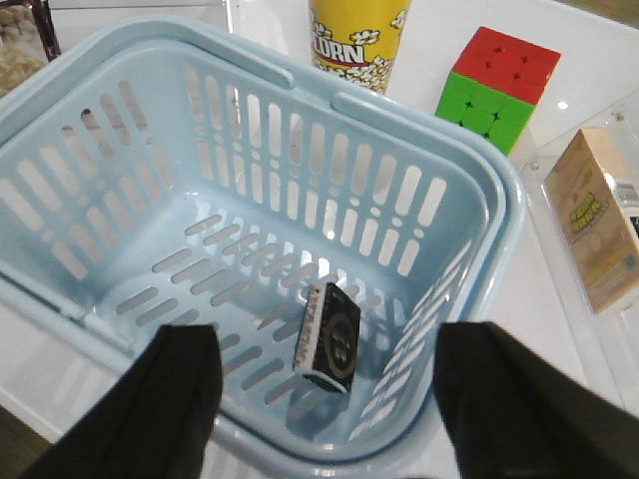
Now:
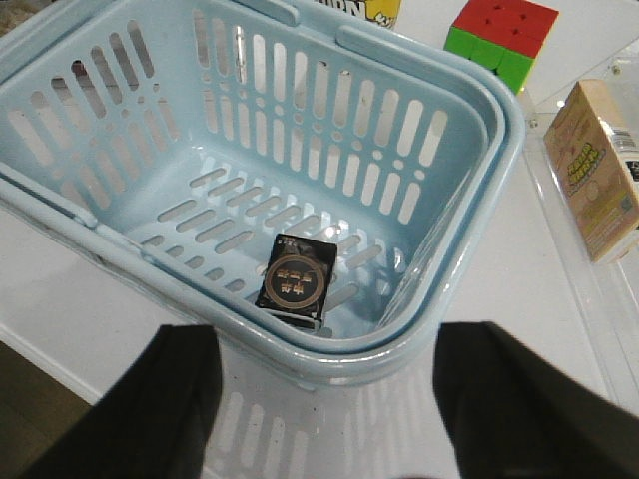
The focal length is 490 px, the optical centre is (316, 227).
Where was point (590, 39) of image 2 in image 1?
[592, 72]
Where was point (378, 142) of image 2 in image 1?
[376, 200]
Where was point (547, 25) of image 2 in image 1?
[549, 69]
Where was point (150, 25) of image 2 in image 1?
[142, 82]
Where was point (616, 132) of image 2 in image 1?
[620, 184]
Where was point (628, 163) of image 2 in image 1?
[632, 219]
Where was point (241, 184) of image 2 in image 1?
[237, 231]
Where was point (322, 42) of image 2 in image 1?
[318, 106]
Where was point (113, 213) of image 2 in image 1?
[105, 266]
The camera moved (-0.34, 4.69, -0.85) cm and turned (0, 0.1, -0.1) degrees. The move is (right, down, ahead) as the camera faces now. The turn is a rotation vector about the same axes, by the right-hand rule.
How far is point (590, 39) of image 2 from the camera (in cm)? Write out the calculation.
Same point in image 1: (592, 72)
Lens distortion: small
With the camera's turn undone = (592, 72) rotated by (0, -0.1, 0.1) degrees = (591, 73)
Shift in y = 73 - 39 = 34 px
Pixels from centre = 73 - 227 = -154 px
Depth = (focal length * move down - pixels from centre * move ahead) / shift = (490 * 4.69 - (-154) * (-0.85)) / 34 = (2298.1 - 130.9) / 34 = 2167.2 / 34 = 63.7 cm
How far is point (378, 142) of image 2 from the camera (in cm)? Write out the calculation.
Same point in image 1: (376, 200)
Lens distortion: small
With the camera's turn undone = (376, 200) rotated by (0, -0.1, 0.1) degrees = (375, 200)
Shift in y = 200 - 142 = 58 px
Pixels from centre = 200 - 227 = -27 px
Depth = (focal length * move down - pixels from centre * move ahead) / shift = (490 * 4.69 - (-27) * (-0.85)) / 58 = (2298.1 - 22.95) / 58 = 2275.15 / 58 = 39.2 cm
